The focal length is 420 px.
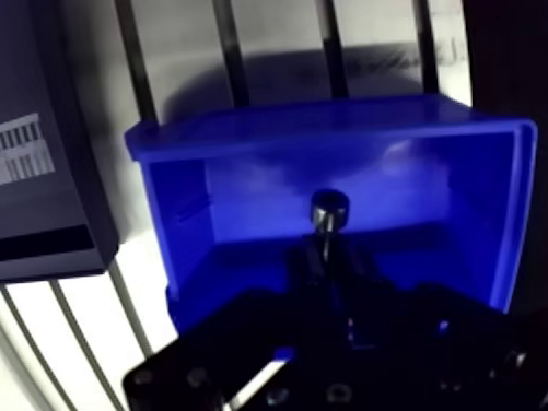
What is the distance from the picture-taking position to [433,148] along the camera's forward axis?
0.719 ft

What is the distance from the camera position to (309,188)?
0.23 meters

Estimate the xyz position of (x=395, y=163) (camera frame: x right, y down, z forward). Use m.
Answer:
(0.066, -0.023, 0.223)

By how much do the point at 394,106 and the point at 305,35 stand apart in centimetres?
5.8

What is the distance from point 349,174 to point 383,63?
0.204ft

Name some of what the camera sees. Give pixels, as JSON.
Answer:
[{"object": "blue bin", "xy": [226, 131]}]

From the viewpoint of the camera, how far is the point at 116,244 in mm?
230

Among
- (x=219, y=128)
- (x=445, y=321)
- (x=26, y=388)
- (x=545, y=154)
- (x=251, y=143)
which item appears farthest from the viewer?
(x=545, y=154)

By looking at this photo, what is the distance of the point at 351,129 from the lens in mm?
146

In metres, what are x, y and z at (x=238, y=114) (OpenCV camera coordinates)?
(-0.016, -0.043, 0.196)

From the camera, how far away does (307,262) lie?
0.506 feet

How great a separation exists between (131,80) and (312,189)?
0.371 feet

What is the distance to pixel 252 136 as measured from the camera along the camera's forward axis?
15.3cm

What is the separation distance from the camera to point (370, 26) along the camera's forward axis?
0.640 feet

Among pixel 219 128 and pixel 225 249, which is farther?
pixel 225 249

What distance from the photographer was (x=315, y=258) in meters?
0.16

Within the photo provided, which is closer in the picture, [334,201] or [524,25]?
[334,201]

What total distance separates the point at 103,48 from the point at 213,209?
0.352ft
